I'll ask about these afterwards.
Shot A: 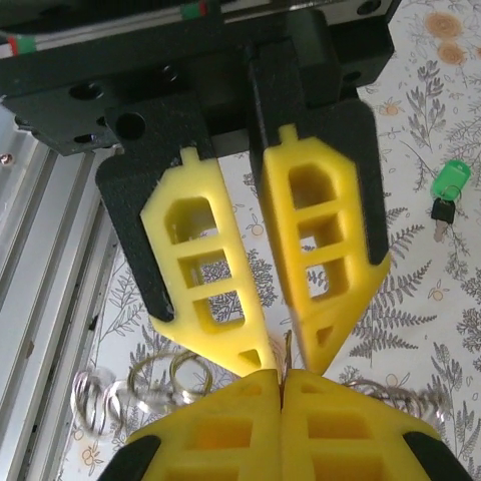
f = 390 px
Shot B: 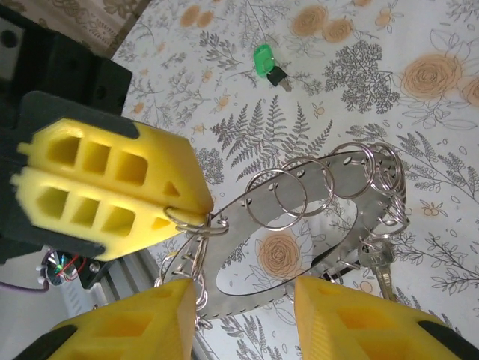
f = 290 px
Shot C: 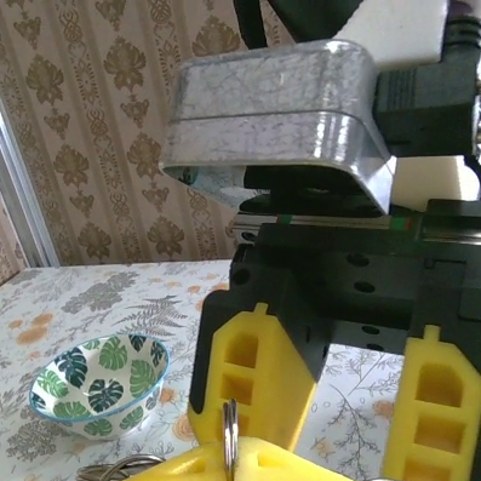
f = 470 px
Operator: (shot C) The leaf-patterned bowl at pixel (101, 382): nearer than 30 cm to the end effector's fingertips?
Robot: nope
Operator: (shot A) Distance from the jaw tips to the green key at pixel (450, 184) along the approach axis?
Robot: About 23.9 cm along the axis.
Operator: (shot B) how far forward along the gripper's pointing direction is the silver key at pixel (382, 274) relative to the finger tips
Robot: 9.1 cm from the fingertips.
